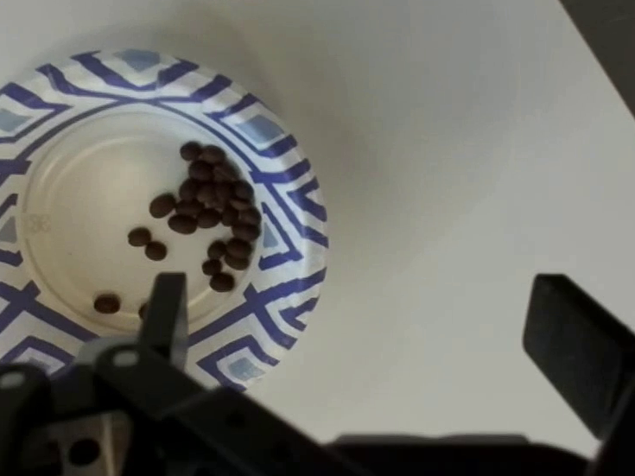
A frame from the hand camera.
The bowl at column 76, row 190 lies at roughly 0.260m from the camera.
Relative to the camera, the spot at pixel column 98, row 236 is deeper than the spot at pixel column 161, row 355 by 0.151m.
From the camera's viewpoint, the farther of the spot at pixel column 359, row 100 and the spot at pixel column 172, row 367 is the spot at pixel column 359, row 100.
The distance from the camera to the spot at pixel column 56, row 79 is 0.211m.
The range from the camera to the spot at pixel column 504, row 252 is 0.314m.
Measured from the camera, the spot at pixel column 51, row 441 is 0.106m away.
